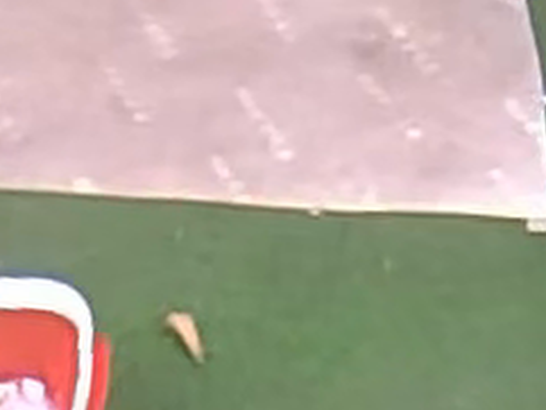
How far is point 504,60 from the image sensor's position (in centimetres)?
220.1

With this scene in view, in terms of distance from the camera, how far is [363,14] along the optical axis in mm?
2274

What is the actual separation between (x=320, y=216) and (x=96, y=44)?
486 mm

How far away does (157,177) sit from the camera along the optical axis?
2022 millimetres

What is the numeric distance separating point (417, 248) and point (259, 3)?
0.55 metres

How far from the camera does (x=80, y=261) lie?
1.91 m

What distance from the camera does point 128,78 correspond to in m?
2.21

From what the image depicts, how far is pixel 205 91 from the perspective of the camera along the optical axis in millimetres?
2185

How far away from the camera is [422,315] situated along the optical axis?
1.84 m

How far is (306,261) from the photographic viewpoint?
1.91 metres

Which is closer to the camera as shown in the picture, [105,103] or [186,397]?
[186,397]

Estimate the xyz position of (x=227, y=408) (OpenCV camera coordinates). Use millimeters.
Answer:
(-48, 218, 1779)

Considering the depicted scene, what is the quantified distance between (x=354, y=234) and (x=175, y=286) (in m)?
0.22

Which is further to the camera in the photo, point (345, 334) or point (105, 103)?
point (105, 103)

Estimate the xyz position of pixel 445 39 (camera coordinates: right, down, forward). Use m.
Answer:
(0.229, -0.220, 2.230)

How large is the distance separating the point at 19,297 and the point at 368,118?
724 mm

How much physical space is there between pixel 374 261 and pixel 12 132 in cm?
50.9

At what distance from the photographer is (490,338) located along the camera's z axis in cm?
180.8

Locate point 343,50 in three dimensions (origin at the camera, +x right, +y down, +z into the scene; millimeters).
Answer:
(94, -206, 2242)

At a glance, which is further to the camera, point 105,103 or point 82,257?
point 105,103

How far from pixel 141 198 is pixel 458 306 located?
0.41 m
